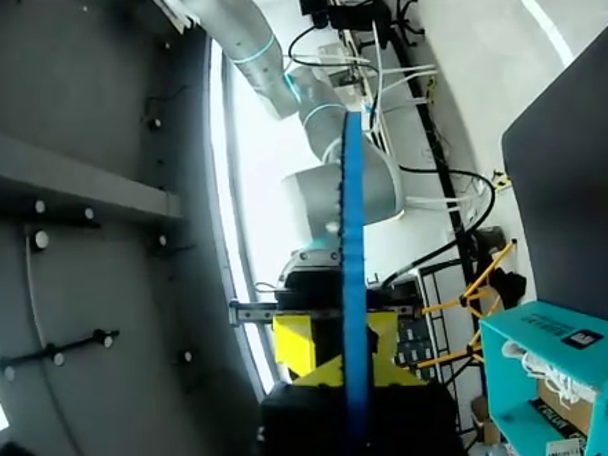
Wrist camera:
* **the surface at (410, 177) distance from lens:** 122 inches
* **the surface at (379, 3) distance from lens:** 100 inches
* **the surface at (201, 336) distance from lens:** 123 inches
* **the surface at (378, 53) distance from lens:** 109 inches
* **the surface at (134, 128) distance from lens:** 112 inches
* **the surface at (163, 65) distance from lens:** 134 inches
